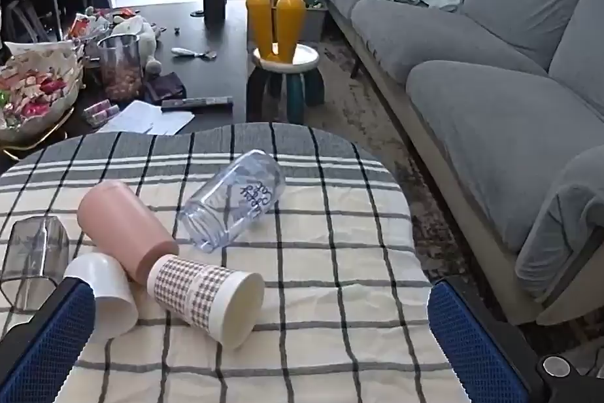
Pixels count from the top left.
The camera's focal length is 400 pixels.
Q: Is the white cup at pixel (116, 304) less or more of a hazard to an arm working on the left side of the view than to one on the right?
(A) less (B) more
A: (B) more
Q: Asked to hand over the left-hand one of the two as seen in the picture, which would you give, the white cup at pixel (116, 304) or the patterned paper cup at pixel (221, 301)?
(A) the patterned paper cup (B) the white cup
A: (B) the white cup
